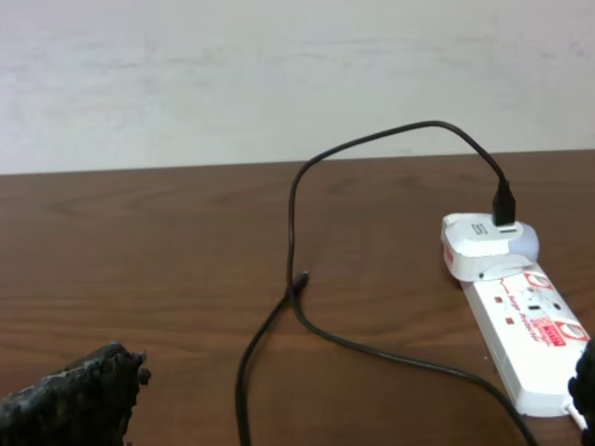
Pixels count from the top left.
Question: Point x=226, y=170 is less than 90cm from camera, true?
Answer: Yes.

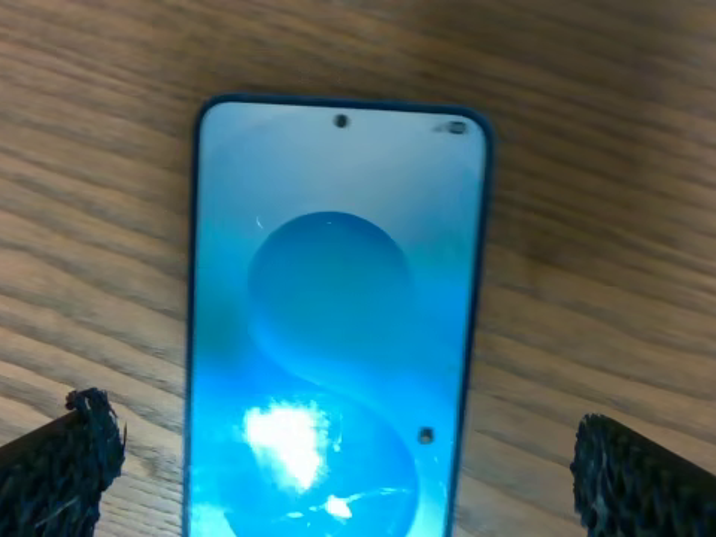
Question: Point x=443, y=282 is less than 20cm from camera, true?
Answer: Yes.

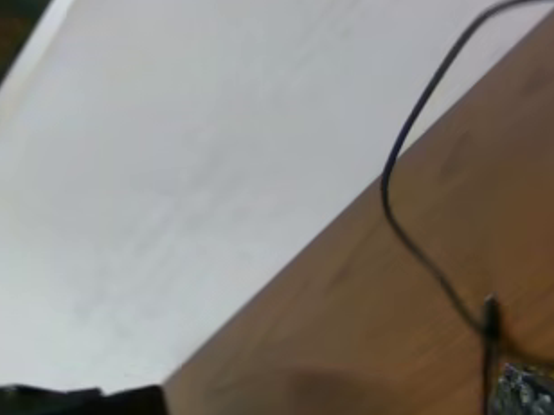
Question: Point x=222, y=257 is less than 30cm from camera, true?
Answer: No.

